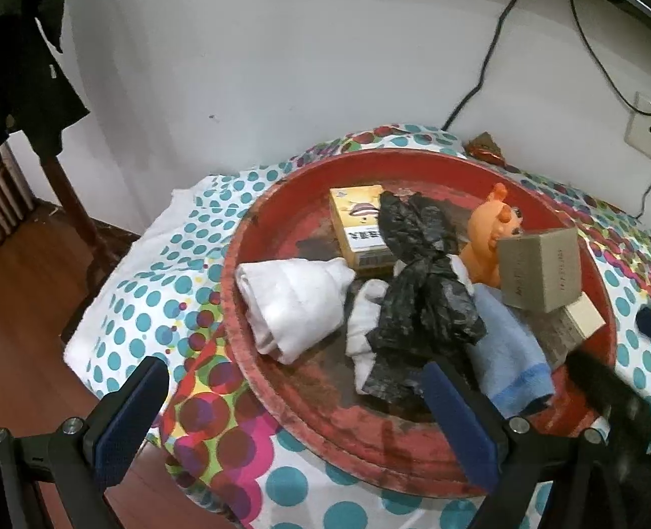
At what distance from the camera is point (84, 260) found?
113.4 cm

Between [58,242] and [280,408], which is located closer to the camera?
[280,408]

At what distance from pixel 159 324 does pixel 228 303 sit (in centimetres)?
21.6

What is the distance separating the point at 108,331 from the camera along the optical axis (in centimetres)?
33.9

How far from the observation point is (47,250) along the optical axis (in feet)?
3.973

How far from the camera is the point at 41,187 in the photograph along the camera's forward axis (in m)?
1.367

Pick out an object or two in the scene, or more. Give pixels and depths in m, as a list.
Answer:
- round red tray [228, 281]: 0.196 m
- blue towel [506, 352]: 0.158 m
- tan carton [542, 276]: 0.143 m
- rolled white cloth [290, 301]: 0.177 m
- dotted bedspread [346, 512]: 0.131 m
- orange toy [491, 231]: 0.196 m

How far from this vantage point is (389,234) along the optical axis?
0.603 feet

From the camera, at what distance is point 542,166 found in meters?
0.373

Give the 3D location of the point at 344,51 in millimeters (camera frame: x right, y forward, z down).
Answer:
(36, 382, -317)

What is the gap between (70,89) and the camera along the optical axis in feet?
1.531

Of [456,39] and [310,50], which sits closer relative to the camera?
[456,39]

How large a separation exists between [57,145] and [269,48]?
472 millimetres

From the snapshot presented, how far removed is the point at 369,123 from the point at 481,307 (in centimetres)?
37.2

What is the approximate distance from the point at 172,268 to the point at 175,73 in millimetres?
421

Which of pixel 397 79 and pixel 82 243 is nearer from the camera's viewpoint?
pixel 397 79

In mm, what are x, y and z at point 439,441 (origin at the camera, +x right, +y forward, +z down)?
(73, 158, 106)

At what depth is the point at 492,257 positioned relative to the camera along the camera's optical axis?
0.202 metres
